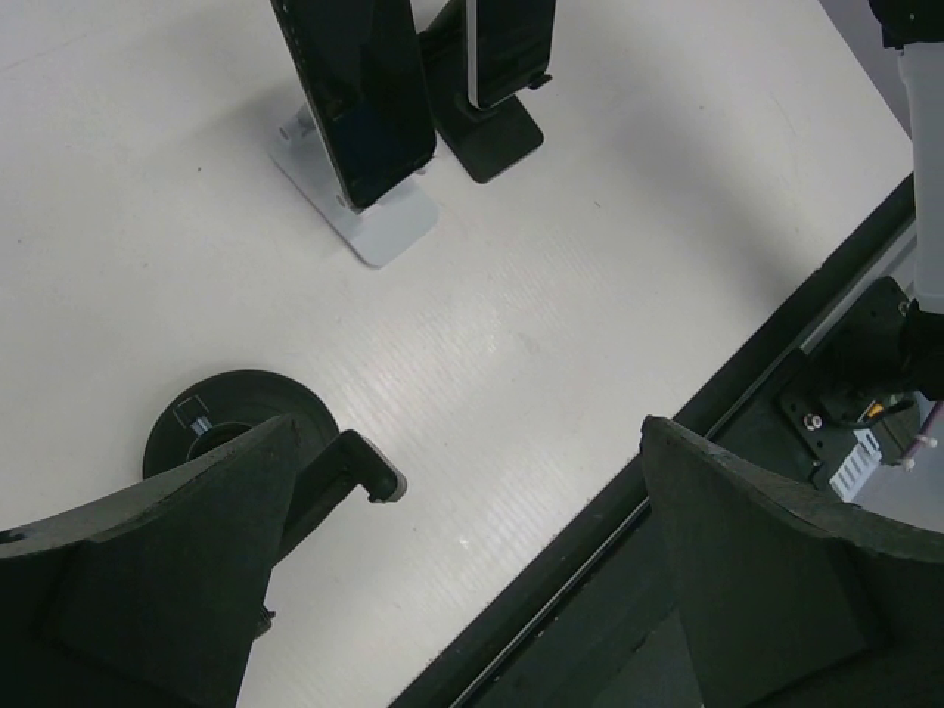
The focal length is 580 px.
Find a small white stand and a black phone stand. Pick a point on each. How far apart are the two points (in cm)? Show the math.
Small white stand: at (378, 232), depth ≈ 39.6 cm
Black phone stand: at (490, 140), depth ≈ 43.3 cm
Offset across the image ≈ 11.0 cm
Depth offset = 43.3 - 39.6 = 3.7 cm
Total distance = sqrt(offset across the image^2 + depth offset^2) = sqrt(11.0^2 + 3.7^2) = 11.6 cm
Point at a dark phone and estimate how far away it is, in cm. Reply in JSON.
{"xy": [356, 47], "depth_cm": 28.5}
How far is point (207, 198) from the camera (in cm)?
36.6
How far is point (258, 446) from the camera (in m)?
0.123
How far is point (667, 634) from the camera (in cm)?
42.0
